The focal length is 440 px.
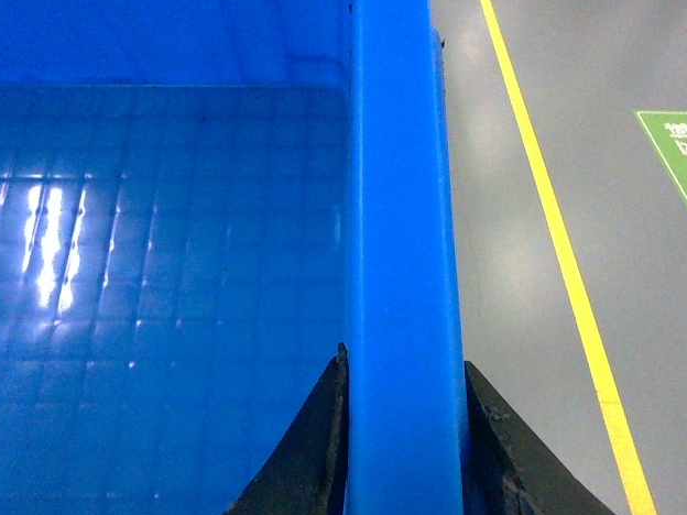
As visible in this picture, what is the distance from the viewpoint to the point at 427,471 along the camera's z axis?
67 millimetres

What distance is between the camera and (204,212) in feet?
0.822

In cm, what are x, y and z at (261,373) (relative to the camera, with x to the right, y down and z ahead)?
(-4.1, 5.8, 21.7)

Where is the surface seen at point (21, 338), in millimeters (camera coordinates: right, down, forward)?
(-168, 42, 230)

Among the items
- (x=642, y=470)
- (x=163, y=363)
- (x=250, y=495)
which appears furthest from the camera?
(x=642, y=470)

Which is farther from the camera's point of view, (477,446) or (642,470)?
(642,470)

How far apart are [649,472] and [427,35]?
1316mm

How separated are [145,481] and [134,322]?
7.6 centimetres

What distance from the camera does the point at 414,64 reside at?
0.290 feet

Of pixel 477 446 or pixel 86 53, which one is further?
pixel 86 53

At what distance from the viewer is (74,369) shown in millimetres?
228

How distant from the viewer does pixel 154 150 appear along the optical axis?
269mm

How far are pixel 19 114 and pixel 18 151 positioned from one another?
1.00 inches

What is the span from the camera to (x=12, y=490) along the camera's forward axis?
0.648ft

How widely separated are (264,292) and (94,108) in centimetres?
16.9

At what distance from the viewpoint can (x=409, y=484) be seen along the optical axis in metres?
0.067

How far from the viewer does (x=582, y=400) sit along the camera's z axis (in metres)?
1.112

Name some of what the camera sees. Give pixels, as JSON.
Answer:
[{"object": "green floor marking", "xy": [674, 156]}]
